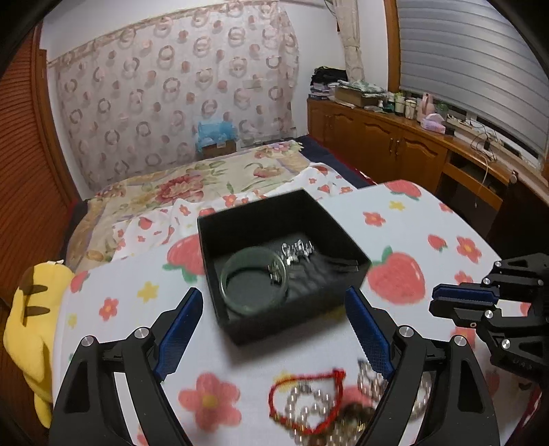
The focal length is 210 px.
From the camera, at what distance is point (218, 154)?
1.686m

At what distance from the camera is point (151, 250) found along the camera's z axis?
0.265 meters

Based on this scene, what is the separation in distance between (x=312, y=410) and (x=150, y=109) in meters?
2.080

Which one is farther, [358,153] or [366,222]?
[358,153]

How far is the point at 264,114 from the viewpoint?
1.809 meters

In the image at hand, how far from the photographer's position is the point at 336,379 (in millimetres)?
140

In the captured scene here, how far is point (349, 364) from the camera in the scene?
14.9 centimetres

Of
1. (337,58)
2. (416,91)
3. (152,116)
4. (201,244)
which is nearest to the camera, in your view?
(201,244)

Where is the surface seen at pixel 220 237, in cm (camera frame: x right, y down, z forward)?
(-6.1, 0.4, 23.4)

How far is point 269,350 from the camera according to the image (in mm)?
166

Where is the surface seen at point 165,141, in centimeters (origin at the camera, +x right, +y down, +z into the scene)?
(-99.8, -85.0, 162.4)

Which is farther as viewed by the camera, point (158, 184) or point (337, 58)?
point (337, 58)

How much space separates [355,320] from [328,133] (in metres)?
2.052

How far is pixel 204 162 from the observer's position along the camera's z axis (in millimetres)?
1175

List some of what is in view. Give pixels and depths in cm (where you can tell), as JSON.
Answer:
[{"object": "green bangle", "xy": [254, 281]}, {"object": "strawberry-print cloth", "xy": [395, 278], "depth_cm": 21.0}, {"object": "patterned curtain", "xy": [172, 89], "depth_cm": 135.8}, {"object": "black open box", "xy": [240, 329], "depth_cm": 14.5}, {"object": "floral bed", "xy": [192, 182], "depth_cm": 102.7}, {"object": "yellow plush", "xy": [31, 309]}]

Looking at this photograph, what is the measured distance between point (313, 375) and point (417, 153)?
1387 mm

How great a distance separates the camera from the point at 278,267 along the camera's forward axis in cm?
21.6

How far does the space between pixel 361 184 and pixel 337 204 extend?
0.677m
